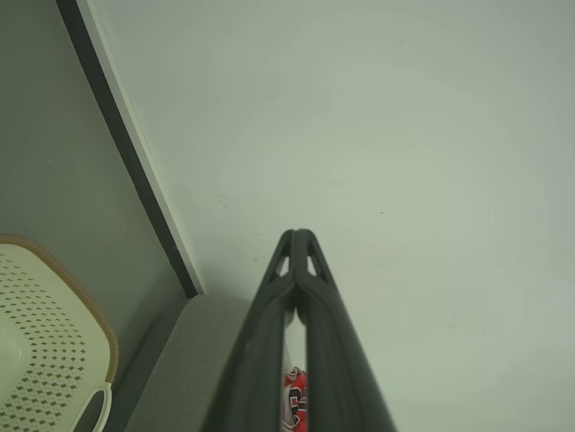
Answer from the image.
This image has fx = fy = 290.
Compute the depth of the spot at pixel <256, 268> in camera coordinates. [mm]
Roughly 785 millimeters
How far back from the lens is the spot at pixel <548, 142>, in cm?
Roughly 55.6 centimeters
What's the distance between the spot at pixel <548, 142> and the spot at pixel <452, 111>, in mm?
Roughly 216 millimeters
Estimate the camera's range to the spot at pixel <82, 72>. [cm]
Roughly 58.6 centimeters
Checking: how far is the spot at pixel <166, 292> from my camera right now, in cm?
Roughly 81.8 centimeters
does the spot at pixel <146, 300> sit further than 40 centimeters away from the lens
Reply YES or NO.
YES
